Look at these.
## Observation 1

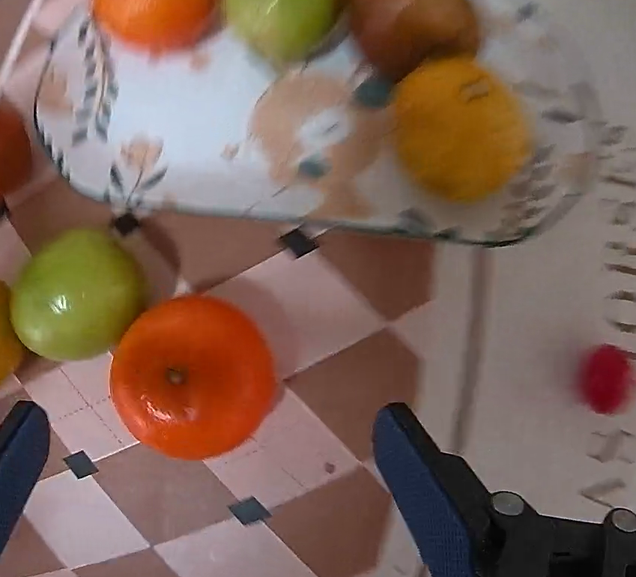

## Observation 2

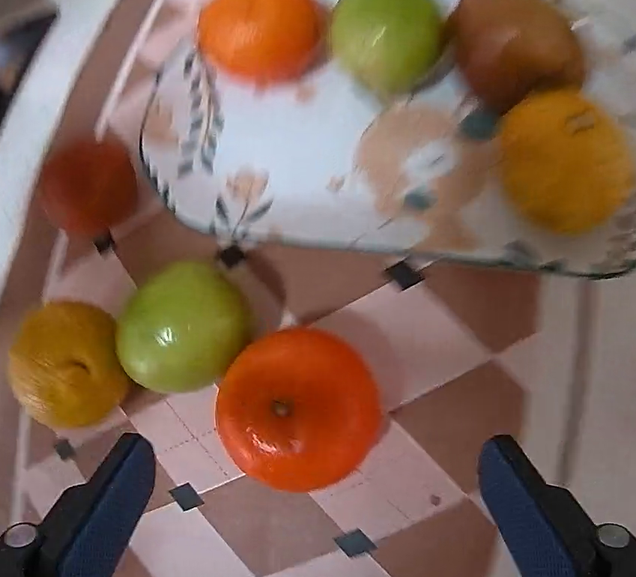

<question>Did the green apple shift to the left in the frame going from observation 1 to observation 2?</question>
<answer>No</answer>
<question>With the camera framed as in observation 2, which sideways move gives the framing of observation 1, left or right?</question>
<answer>Right</answer>
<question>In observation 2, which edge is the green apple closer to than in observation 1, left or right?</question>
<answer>Right</answer>
